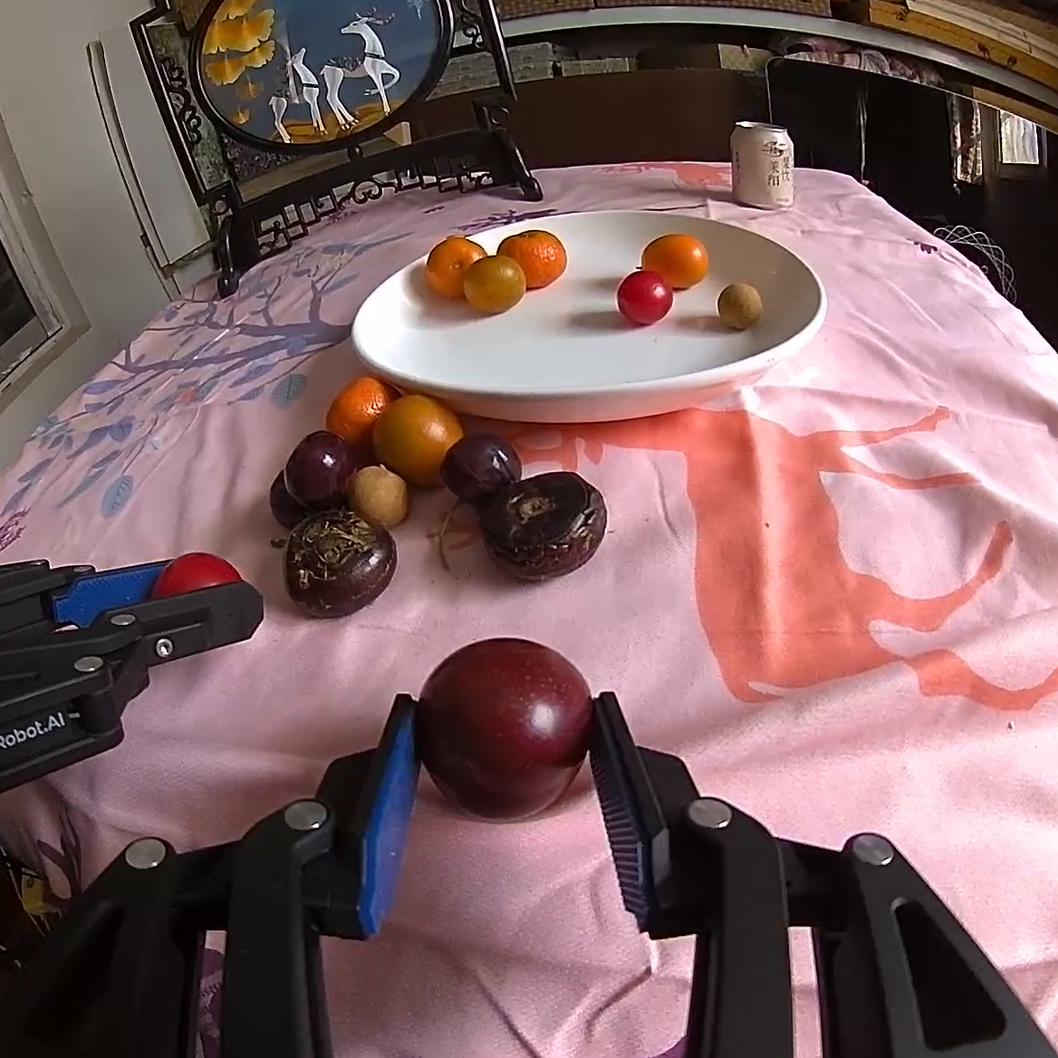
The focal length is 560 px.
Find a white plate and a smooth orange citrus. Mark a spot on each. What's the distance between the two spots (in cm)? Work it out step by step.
White plate: at (554, 360), depth ≈ 26.3 cm
Smooth orange citrus: at (414, 433), depth ≈ 20.7 cm
Gap in the image plane ≈ 7.8 cm
Depth gap = 26.3 - 20.7 = 5.6 cm
Straight-line distance = √(gap in the image plane² + depth gap²) = √(7.8² + 5.6²) = 9.6 cm
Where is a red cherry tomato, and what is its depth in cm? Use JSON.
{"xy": [645, 298], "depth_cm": 25.6}
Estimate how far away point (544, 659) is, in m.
0.116
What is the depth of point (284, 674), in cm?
17.7
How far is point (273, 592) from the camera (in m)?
0.204
